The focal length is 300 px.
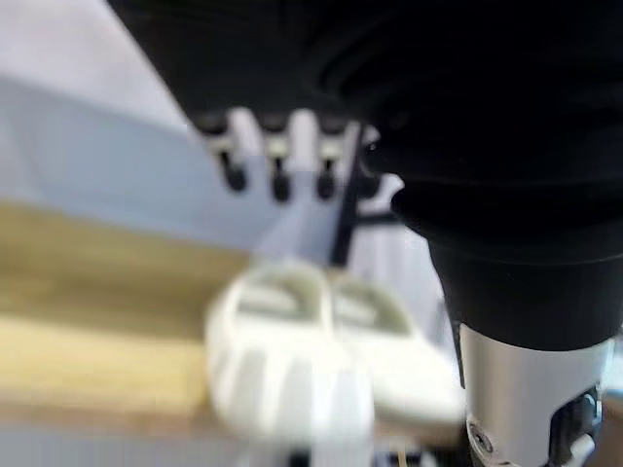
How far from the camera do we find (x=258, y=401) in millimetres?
153

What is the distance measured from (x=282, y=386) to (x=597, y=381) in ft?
0.408

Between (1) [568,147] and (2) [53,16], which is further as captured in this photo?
(2) [53,16]

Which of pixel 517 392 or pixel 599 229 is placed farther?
pixel 517 392

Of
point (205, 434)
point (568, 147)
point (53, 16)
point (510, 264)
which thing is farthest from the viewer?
point (53, 16)

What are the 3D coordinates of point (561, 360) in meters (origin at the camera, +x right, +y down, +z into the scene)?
(0.072, 0.032, 0.090)

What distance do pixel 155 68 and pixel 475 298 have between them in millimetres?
113

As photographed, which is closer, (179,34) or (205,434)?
(179,34)

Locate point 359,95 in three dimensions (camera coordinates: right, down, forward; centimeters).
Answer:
(0.9, -3.5, 6.8)

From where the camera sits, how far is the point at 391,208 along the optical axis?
3.44 inches

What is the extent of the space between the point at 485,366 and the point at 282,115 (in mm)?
107

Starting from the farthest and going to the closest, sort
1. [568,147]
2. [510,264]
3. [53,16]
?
[53,16], [510,264], [568,147]

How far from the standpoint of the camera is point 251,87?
3.29 inches

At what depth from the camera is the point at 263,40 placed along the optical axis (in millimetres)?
67

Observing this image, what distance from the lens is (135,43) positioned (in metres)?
0.076

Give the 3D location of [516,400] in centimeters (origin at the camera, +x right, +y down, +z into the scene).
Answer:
(6.7, 5.0, 10.3)

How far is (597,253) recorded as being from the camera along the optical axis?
0.063 m

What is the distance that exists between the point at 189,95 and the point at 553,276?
0.370 ft

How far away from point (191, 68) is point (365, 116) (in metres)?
0.048

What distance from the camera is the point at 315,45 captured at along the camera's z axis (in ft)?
0.209

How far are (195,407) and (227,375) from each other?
0.023 meters

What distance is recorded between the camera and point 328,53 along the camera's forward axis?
64 millimetres

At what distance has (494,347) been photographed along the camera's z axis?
0.098 m
